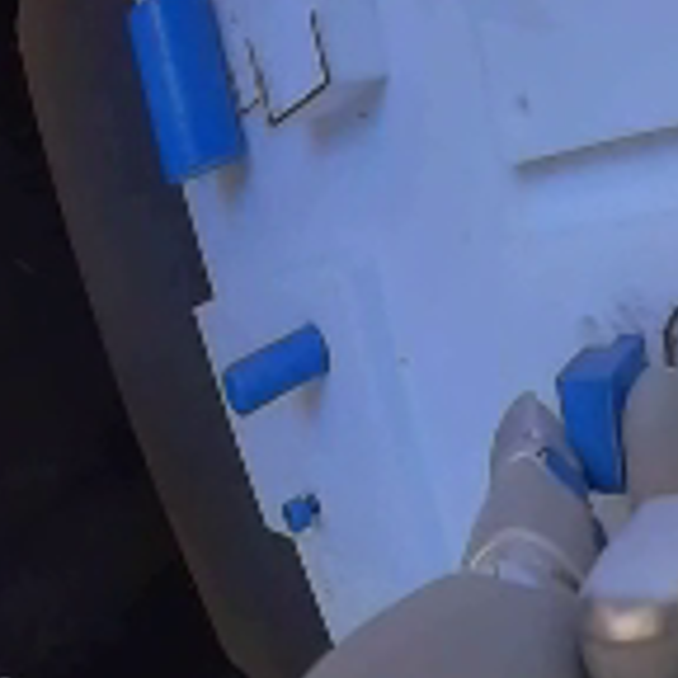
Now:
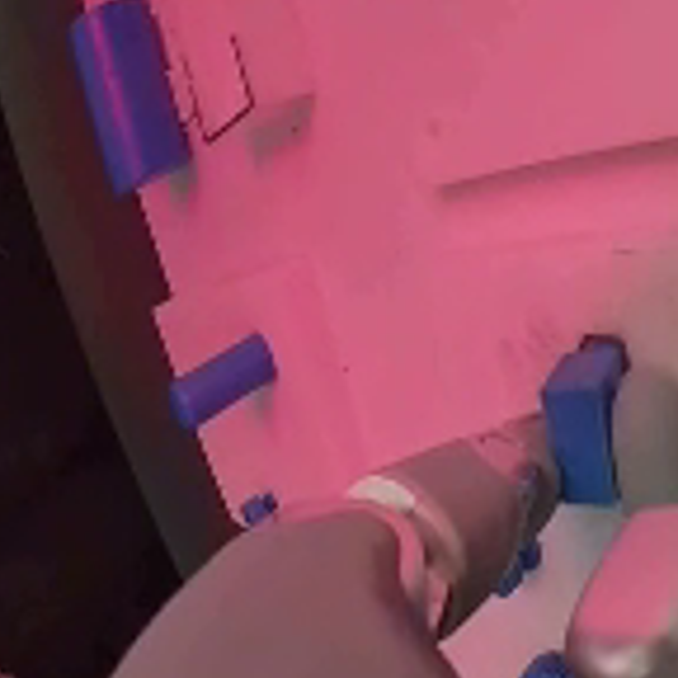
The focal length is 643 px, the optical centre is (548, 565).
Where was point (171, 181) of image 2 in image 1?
[223, 172]
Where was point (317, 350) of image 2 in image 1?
[374, 340]
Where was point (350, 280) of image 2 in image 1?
[418, 265]
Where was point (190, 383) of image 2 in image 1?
[232, 378]
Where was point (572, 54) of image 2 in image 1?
[677, 26]
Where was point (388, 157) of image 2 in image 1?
[469, 136]
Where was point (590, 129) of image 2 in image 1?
out of view
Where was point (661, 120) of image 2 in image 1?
out of view
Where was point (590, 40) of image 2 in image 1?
out of view
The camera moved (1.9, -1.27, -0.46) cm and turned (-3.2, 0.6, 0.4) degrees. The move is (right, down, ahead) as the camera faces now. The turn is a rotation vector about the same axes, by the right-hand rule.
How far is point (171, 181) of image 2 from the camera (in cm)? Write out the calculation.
Match in image 1: (223, 172)
Lens distortion: too large to triangulate
Estimated depth ≈ 22.9 cm
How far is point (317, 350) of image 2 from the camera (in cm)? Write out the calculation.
Match in image 1: (374, 340)
Lens distortion: too large to triangulate
Estimated depth ≈ 21.2 cm
